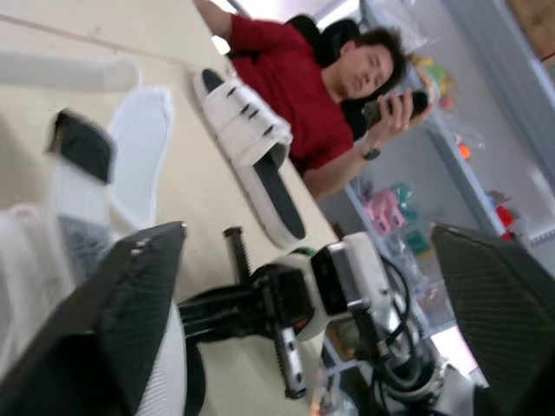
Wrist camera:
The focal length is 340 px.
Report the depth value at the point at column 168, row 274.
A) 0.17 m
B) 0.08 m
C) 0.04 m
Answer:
B)
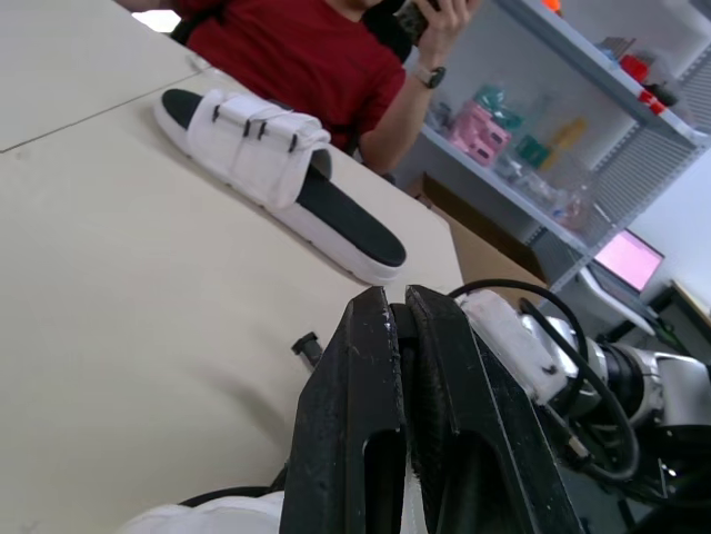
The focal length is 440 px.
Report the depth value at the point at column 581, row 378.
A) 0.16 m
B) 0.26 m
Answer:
B)
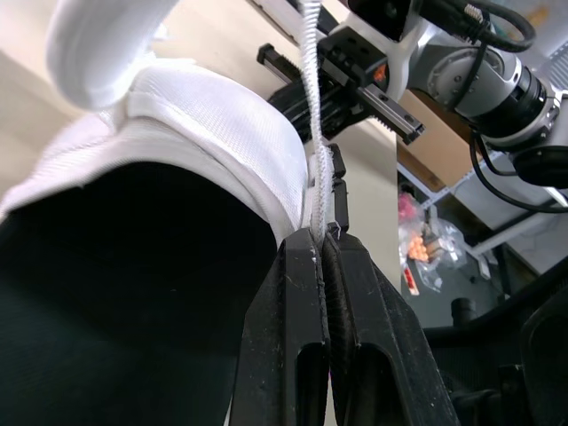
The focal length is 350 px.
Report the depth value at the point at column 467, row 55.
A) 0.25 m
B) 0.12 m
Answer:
A)
